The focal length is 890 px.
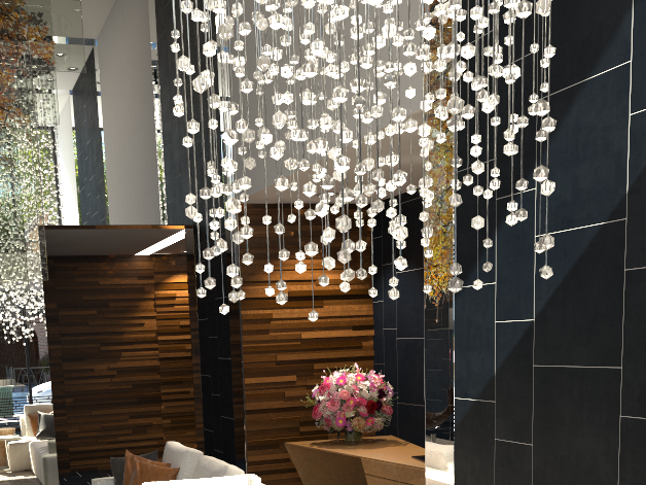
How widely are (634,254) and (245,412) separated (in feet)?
15.9

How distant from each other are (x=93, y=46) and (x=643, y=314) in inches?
269

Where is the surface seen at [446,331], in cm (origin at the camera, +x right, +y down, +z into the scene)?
(65, 46, 476)

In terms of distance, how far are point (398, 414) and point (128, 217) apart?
331 cm

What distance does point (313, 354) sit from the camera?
813cm

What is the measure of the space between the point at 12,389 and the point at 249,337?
2446mm

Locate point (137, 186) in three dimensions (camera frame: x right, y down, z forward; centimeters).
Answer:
(-182, -54, 906)

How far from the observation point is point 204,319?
29.4 feet

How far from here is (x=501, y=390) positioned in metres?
4.28

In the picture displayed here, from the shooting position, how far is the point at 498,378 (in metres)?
4.31

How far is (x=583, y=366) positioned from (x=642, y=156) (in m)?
0.82

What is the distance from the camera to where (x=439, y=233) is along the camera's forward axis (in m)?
4.87

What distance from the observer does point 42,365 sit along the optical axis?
8.48m

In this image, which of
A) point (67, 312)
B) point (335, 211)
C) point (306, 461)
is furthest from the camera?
point (67, 312)

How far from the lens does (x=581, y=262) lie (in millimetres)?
3838

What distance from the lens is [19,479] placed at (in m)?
8.25

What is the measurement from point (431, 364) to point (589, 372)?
4.13 ft

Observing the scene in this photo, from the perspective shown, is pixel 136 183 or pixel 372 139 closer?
pixel 372 139

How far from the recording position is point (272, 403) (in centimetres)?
791

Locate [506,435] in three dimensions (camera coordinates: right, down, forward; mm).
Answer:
(880, 893, 4224)

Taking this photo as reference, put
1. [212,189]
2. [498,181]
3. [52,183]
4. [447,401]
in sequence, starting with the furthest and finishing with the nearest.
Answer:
[52,183] → [447,401] → [498,181] → [212,189]

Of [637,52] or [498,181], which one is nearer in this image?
[498,181]

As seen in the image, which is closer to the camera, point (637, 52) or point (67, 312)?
point (637, 52)
